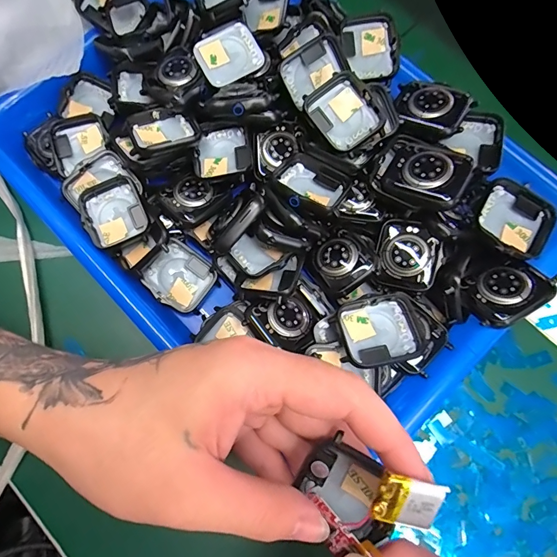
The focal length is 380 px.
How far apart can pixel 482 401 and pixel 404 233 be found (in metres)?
0.115

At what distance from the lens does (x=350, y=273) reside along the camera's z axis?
0.233 metres

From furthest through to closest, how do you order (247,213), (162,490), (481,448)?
(481,448) → (247,213) → (162,490)

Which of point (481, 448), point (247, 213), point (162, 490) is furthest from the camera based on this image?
point (481, 448)

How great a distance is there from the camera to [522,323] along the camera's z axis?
0.860 feet

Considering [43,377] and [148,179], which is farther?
[148,179]

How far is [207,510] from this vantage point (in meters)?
0.125

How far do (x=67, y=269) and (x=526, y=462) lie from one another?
0.316 m

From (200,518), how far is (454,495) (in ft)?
0.571

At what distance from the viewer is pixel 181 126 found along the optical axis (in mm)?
243

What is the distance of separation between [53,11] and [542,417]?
41.0 centimetres

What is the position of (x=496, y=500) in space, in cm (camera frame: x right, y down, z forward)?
(12.5, 12.9, 23.4)

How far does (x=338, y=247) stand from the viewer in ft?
0.786

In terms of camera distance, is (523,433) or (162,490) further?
(523,433)

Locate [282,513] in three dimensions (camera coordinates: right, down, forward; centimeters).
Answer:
(0.0, 8.7, 14.0)

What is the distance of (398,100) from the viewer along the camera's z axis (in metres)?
0.254

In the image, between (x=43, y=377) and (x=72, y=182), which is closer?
(x=43, y=377)

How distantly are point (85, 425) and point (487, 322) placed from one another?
20.9 centimetres

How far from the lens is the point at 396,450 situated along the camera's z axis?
13.8 cm

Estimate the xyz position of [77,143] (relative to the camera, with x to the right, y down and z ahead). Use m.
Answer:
(-0.140, -0.094, 0.248)

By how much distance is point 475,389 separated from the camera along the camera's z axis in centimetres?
25.0

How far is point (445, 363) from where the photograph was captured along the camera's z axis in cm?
22.8

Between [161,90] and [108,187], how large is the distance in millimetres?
71
